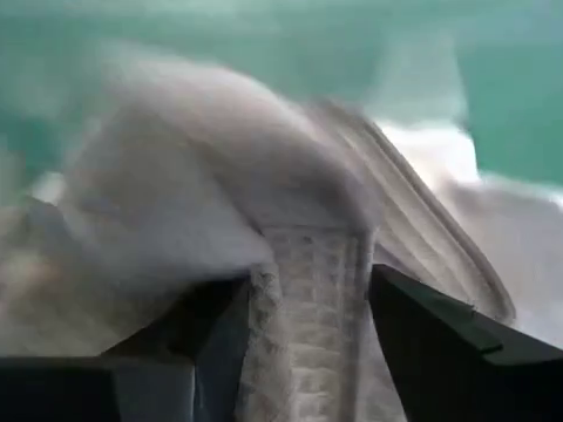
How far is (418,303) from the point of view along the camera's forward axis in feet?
0.26

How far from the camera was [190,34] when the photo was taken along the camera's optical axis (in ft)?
0.69

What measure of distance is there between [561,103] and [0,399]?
317mm

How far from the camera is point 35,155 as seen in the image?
0.19 m

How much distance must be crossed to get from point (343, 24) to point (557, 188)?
17.2 centimetres

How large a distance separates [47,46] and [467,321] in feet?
0.75

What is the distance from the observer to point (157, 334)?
6.4cm

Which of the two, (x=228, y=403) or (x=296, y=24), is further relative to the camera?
(x=296, y=24)

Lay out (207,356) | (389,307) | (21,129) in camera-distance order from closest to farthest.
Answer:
(207,356) → (389,307) → (21,129)

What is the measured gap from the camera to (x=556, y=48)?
0.26m

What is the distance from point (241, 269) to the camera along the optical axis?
10.0 centimetres

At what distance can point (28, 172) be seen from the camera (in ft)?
0.62

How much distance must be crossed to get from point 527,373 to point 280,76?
19.6 centimetres

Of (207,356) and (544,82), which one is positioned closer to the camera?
(207,356)

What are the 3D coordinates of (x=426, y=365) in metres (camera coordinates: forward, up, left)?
(0.076, -0.031, -0.029)

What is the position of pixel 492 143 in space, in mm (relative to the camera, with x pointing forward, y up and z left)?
(242, 42, -132)

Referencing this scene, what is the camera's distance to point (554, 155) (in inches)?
9.88

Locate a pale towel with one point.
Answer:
(304, 211)
